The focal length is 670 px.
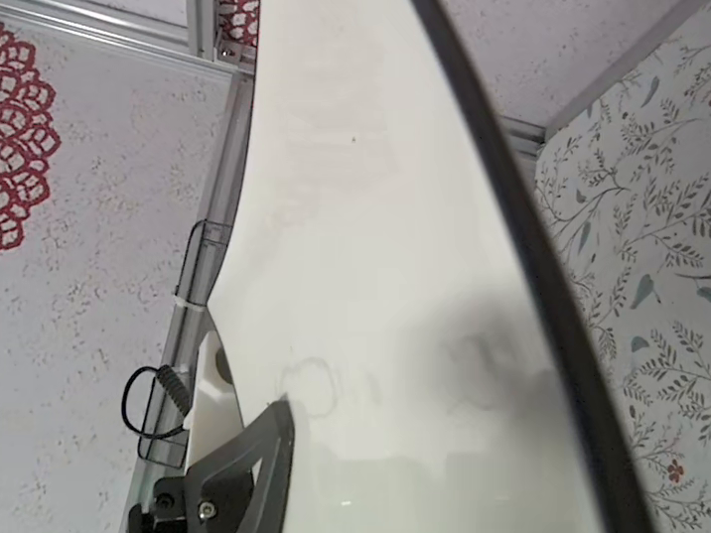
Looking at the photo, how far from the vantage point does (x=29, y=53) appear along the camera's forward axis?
29.86 inches

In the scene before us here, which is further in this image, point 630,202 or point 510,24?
point 510,24

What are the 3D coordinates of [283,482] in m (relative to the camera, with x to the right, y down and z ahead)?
(-0.025, 0.068, 0.225)

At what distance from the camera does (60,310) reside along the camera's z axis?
0.709 meters

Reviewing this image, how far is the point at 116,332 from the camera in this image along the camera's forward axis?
0.716 metres

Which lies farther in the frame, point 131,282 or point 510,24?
point 131,282

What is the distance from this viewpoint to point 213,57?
2.524ft

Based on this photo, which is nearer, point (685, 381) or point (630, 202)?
point (685, 381)

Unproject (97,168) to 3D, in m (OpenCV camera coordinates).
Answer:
(-0.300, -0.107, 0.748)

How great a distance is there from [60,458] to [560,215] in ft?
1.881

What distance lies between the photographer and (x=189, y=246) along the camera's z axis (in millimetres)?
724

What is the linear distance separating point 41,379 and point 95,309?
0.088 m

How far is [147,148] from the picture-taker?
764 millimetres

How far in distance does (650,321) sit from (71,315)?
56.6 cm

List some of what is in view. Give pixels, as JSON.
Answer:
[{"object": "plate", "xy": [398, 387]}]

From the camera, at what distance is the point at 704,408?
0.447 metres

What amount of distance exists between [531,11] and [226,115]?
0.345 meters

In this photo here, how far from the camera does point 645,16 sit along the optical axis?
0.631m
